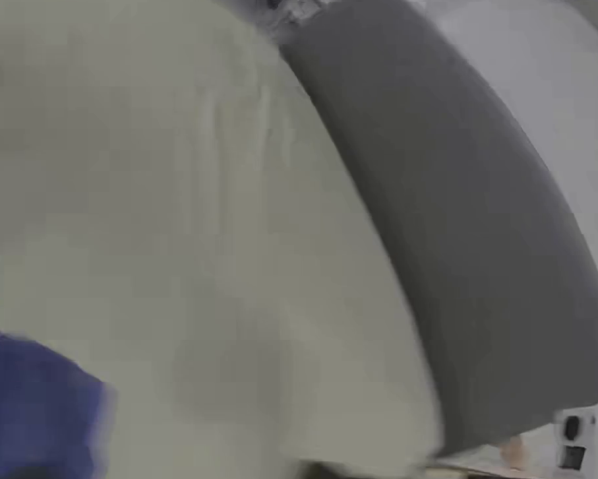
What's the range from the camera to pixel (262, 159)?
64.9 centimetres.
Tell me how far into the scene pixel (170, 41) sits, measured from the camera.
62.5 centimetres.
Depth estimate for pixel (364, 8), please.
118.8 centimetres.
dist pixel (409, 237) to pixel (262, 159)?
49.4 centimetres.
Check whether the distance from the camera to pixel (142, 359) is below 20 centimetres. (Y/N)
N.
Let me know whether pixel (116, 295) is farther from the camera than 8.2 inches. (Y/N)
Y.
